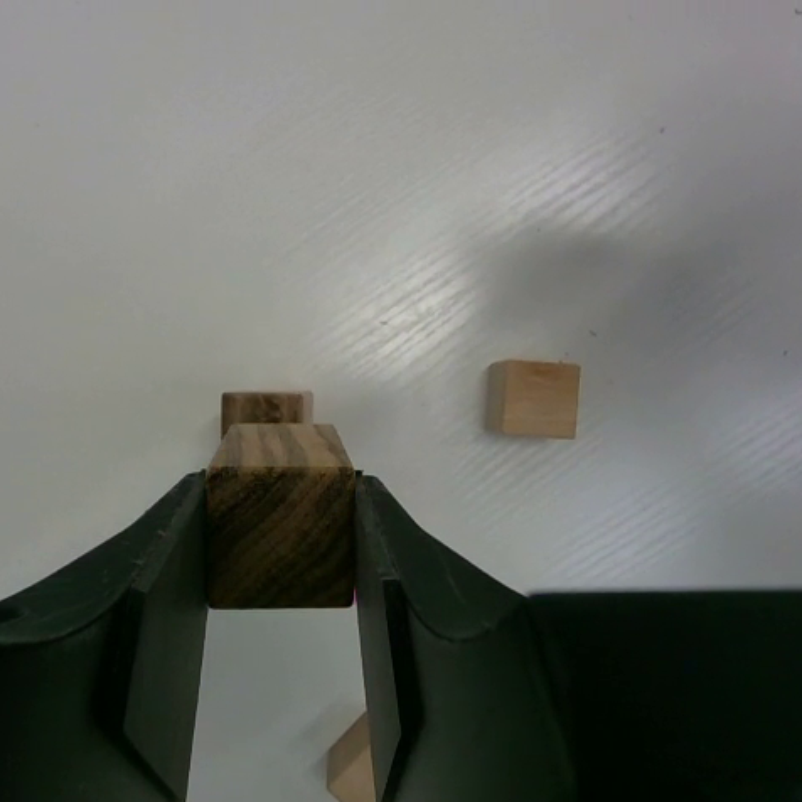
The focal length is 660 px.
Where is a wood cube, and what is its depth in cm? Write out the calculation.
Pixel: (251, 405)
Endpoints: (221, 414), (312, 407)
Span in pixels = sqrt((312 - 221)^2 + (414 - 407)^2) = 91 px
Physical span ≈ 3.3 cm
Depth = focal length * physical span / span in pixels = 660 * 3.3 / 91 = 23.9 cm
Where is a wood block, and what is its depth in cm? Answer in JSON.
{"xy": [278, 479], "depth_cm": 13.2}
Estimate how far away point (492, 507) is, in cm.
29.0
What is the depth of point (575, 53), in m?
0.28
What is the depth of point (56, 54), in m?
0.30
